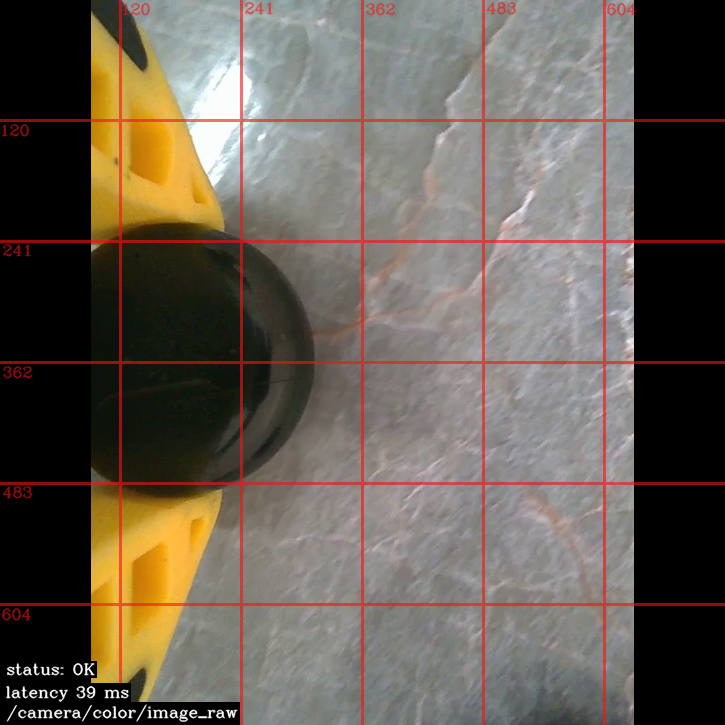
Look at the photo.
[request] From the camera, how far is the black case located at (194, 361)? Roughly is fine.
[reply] about 7 cm
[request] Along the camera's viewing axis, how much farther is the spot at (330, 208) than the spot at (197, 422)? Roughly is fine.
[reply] about 2 cm
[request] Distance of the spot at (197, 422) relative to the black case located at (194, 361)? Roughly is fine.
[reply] about 1 cm
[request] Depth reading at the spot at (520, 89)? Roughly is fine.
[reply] about 9 cm
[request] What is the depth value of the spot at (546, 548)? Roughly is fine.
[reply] about 9 cm
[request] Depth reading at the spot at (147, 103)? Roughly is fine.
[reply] about 7 cm
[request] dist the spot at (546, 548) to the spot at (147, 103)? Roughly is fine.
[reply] about 11 cm
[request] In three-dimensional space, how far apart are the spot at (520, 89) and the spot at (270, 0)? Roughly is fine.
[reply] about 6 cm
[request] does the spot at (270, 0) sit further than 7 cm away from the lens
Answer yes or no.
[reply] yes
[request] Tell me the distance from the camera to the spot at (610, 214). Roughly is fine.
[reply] about 9 cm
